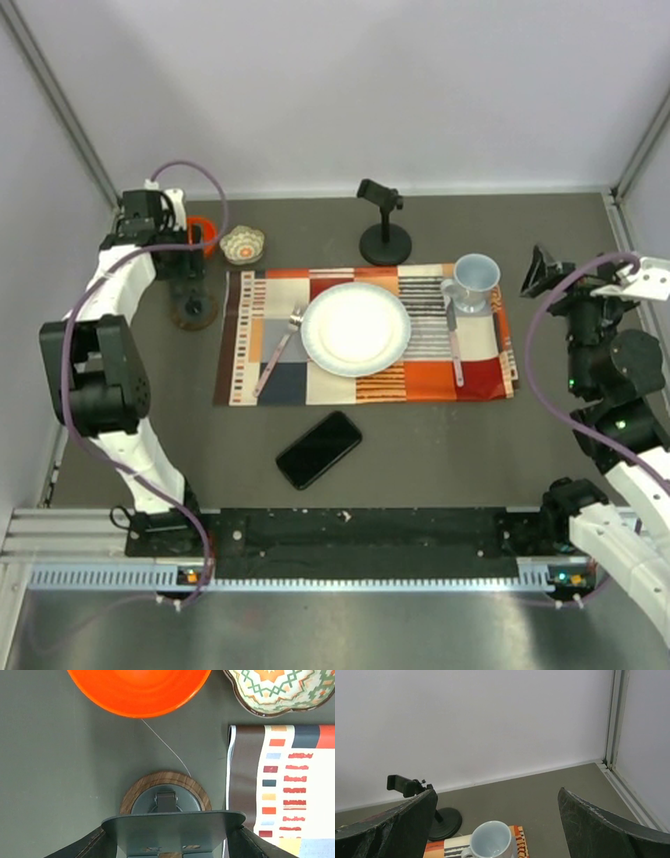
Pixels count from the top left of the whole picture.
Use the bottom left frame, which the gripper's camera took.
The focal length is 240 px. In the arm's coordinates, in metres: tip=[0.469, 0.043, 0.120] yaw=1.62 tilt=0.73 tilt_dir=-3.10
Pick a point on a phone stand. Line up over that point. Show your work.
Phone stand: pixel (168, 823)
Spot straight below the gripper: (172, 827)
Gap right in the picture ≈ -0.001 m
Gap up in the picture ≈ 0.012 m
Picture right, in the arm's axes = (cos(yaw), sin(yaw)) = (cos(1.62), sin(1.62)) = (-0.049, 0.999)
Picture up, in the arm's axes = (-sin(yaw), cos(yaw)) = (-0.999, -0.049)
Move = gap right · picture right + gap up · picture up = -0.001 · (-0.049, 0.999) + 0.012 · (-0.999, -0.049) = (-0.012, -0.002) m
New position = tip + move = (0.469, 0.043) + (-0.012, -0.002) = (0.457, 0.041) m
Distance to move = √((-0.012)² + (-0.002)²) = 0.012 m
Lined up before the move (within 0.02 m)? 0.012 < 0.02, so yes
